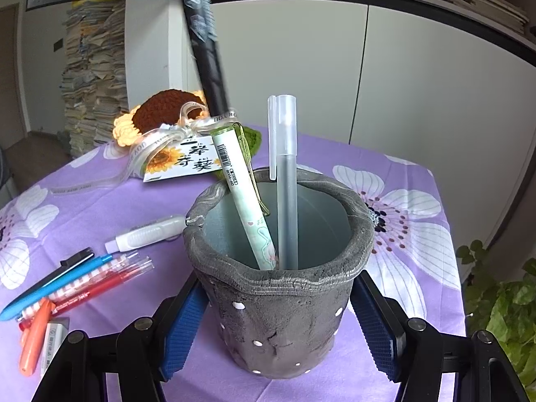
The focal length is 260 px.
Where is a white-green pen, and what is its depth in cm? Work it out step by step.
Pixel: (243, 193)
Opposite edges: (233, 197), (258, 188)
Span in pixels = √((258 - 233)² + (197 - 188)²) = 27 px
Physical span ≈ 1.1 cm
Depth = focal length × physical span / span in pixels = 260 × 1.1 / 27 = 10.6 cm
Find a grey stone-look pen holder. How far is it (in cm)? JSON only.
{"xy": [283, 309], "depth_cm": 7.4}
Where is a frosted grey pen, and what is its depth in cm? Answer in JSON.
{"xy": [285, 172], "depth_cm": 10.8}
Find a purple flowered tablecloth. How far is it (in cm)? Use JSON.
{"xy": [117, 205], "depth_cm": 25.0}
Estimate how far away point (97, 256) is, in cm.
18.6
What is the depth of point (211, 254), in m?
0.077
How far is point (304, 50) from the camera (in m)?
0.546
